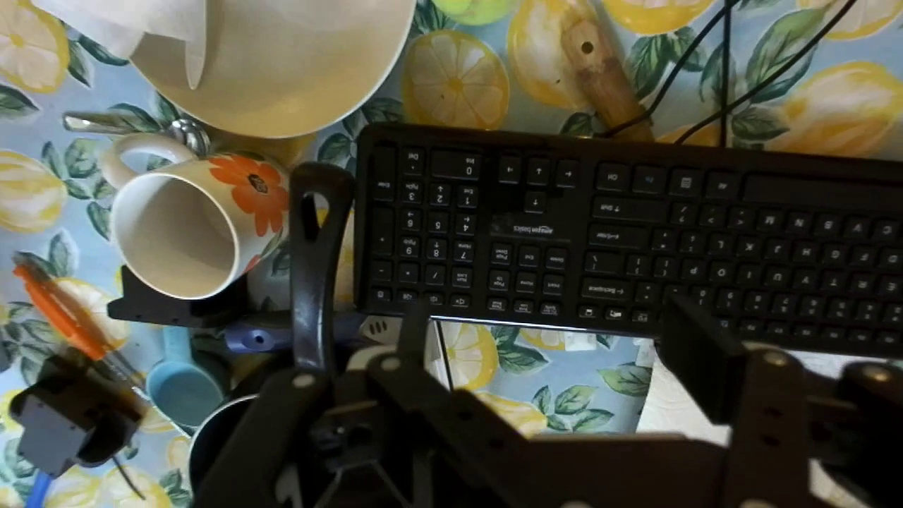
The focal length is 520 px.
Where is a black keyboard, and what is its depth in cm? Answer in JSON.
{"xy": [621, 232], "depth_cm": 35.1}
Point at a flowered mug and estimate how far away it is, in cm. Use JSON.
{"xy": [190, 212], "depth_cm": 36.8}
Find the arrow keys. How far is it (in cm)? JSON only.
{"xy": [537, 176], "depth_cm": 34.4}
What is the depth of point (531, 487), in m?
0.07
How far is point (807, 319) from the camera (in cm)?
36.1
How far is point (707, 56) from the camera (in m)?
0.34
